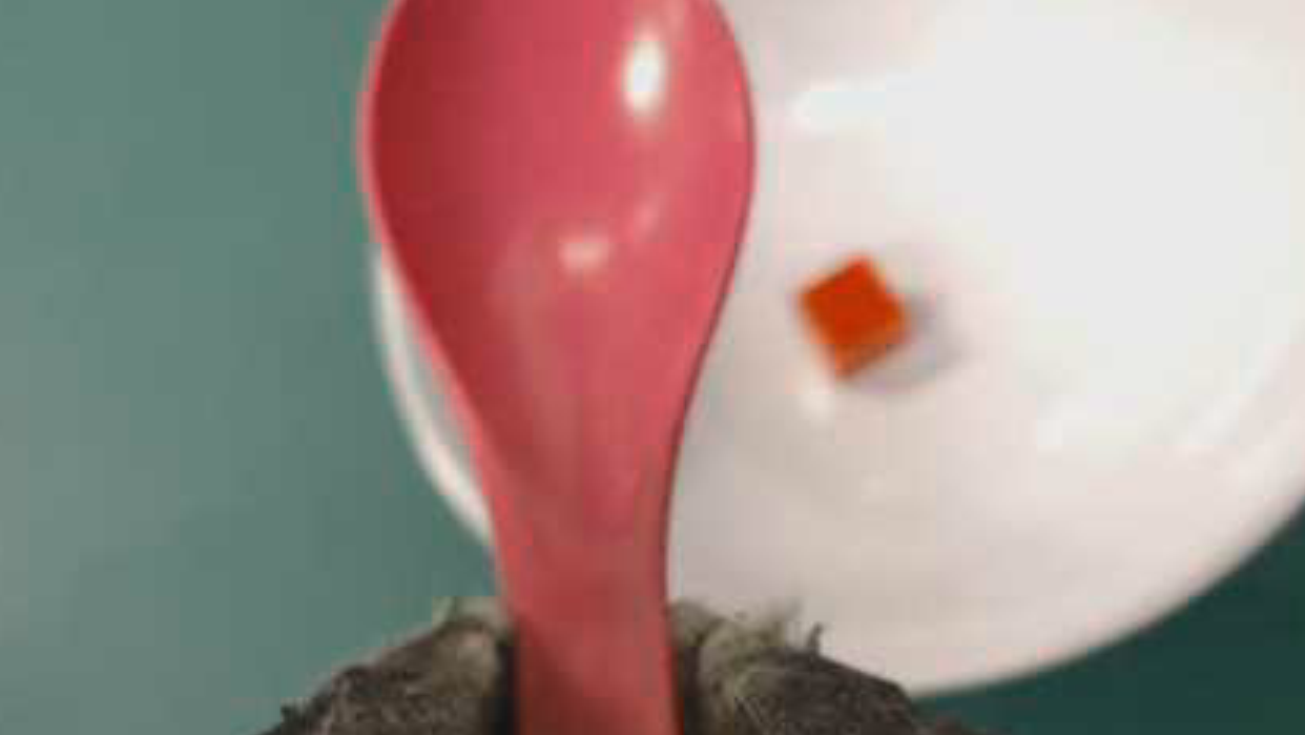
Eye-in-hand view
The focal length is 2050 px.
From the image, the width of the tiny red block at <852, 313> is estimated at 0.015 m.
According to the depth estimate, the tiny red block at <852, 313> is 0.345 m from the camera.
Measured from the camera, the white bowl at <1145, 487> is 0.316 m away.
